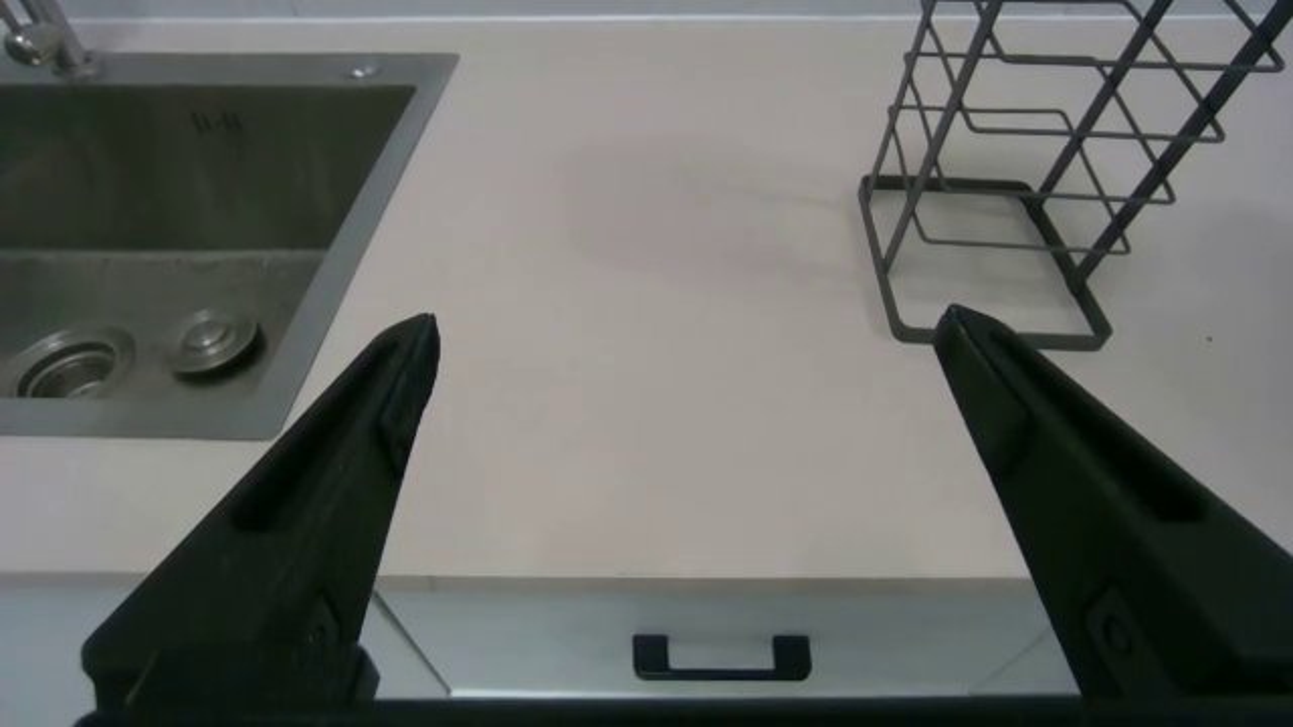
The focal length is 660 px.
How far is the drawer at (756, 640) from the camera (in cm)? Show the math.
Actual size ~ 32.6 cm
Edge pixels: (413, 640), (1043, 640)
Apparent size = 1043 - 413 = 630 px
Depth = focal length * actual size / apparent size = 660 * 32.6 / 630 = 34.2 cm
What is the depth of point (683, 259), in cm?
38.9
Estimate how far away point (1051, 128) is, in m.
0.498
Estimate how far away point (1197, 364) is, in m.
0.333
